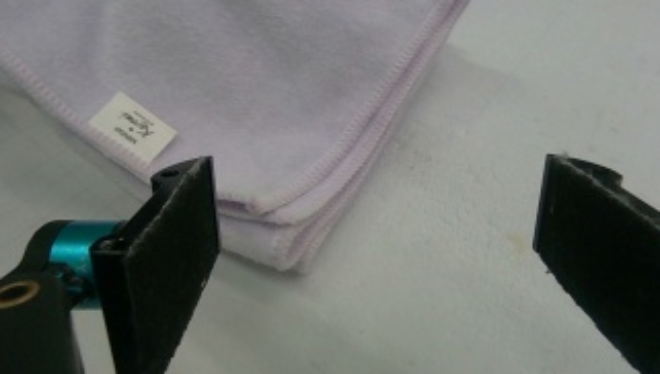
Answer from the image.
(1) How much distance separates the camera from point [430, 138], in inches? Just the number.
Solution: 9.2
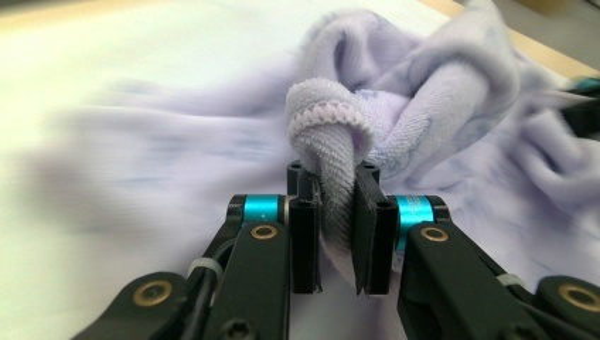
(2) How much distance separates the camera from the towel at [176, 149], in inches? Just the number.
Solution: 7.0
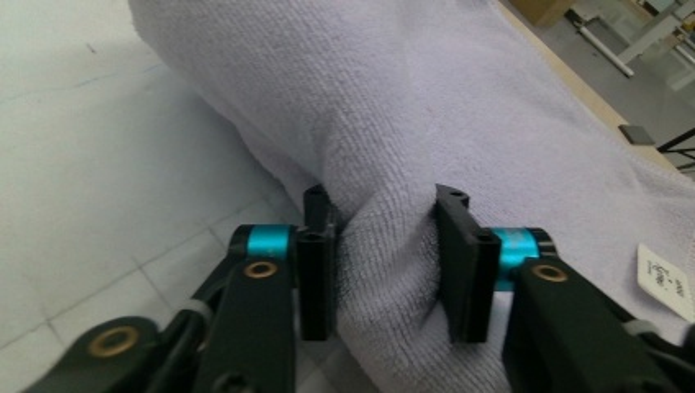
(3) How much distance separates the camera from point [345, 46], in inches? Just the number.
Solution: 3.0
